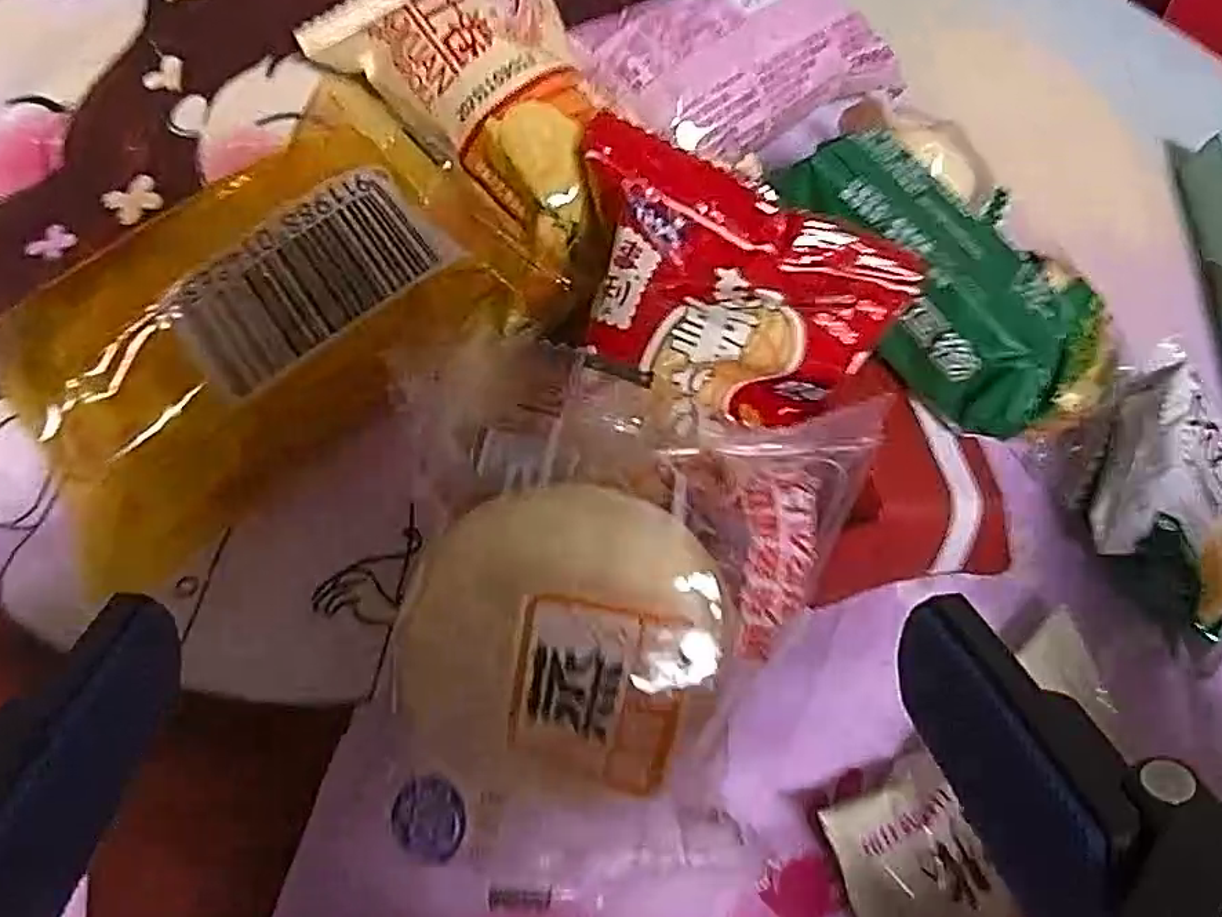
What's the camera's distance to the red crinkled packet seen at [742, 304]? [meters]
0.147 meters
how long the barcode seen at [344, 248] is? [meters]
0.045 meters
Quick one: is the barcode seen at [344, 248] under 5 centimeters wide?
yep
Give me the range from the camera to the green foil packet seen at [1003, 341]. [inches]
6.1 inches
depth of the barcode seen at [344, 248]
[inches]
5.6 inches
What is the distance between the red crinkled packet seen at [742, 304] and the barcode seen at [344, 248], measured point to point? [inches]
2.8 inches
